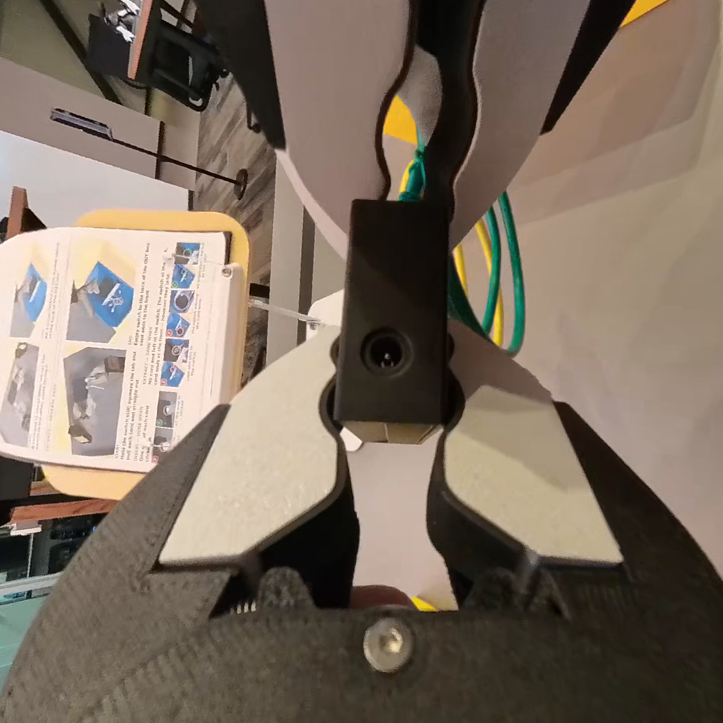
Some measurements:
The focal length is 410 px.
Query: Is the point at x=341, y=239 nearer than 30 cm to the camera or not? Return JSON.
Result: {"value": true}
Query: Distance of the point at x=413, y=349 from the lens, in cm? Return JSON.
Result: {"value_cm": 8.8}
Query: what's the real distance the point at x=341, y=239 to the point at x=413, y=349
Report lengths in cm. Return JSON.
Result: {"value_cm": 4.8}
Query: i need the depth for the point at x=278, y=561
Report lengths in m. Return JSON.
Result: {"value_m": 0.066}
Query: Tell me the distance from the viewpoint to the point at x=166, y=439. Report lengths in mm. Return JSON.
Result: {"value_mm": 488}
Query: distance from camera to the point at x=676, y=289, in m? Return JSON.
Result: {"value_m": 0.251}
